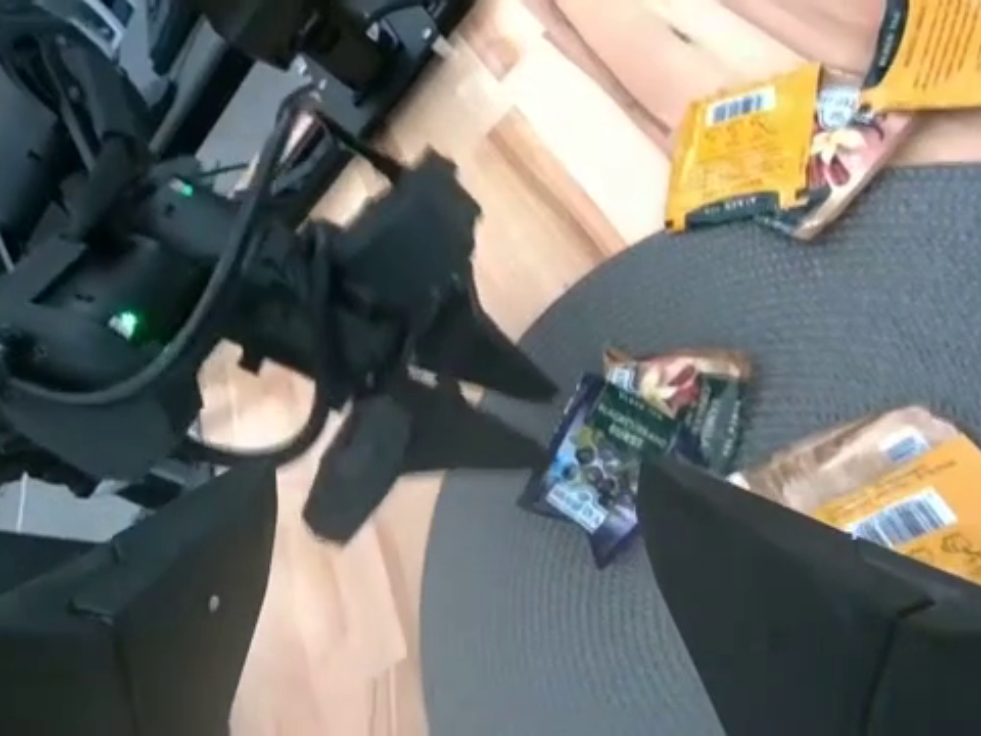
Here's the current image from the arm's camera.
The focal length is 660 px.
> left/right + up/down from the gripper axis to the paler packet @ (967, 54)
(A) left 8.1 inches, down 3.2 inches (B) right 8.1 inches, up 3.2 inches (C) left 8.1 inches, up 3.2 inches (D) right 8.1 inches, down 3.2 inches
B
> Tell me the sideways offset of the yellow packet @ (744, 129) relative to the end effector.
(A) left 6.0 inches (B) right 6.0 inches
B
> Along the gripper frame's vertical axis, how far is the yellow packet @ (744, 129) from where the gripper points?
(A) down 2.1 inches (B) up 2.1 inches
B
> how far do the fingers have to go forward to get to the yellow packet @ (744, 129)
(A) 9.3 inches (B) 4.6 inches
A
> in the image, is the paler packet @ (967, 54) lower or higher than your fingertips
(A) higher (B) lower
A
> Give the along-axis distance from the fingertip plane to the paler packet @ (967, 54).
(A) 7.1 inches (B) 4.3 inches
A
